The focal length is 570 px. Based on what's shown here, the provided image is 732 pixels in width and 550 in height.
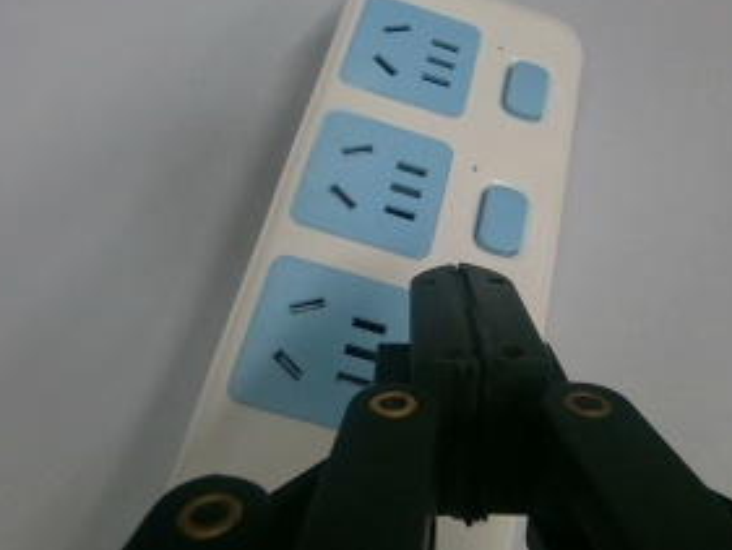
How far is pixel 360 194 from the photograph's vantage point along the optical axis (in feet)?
0.45

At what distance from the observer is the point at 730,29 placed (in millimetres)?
216

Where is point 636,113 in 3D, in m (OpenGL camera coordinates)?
(0.097, 0.058, -0.195)

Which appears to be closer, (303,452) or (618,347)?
(303,452)

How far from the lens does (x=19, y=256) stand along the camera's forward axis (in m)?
0.15

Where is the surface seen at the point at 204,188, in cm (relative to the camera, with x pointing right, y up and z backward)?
(-4.6, 2.5, -16.5)

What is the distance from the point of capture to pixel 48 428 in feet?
0.46

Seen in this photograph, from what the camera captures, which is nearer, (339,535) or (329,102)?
(339,535)

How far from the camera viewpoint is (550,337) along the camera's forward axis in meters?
0.16

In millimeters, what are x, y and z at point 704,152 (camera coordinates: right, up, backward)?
(121, 44, -194)

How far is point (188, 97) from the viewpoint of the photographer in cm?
17.5

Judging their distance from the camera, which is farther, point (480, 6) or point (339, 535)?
point (480, 6)

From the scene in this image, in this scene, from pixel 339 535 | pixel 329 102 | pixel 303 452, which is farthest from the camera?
pixel 329 102

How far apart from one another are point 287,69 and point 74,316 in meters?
0.10

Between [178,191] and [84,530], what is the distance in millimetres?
89

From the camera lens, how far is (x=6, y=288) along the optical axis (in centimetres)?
15.0

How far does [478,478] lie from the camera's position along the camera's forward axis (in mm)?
78

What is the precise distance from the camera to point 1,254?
0.15m

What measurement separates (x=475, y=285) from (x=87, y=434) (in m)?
0.10

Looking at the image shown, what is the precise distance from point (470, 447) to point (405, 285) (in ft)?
0.19

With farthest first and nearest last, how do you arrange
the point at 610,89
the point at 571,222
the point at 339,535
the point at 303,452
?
1. the point at 610,89
2. the point at 571,222
3. the point at 303,452
4. the point at 339,535

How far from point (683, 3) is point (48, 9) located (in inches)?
9.01

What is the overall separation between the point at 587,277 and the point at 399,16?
95 mm
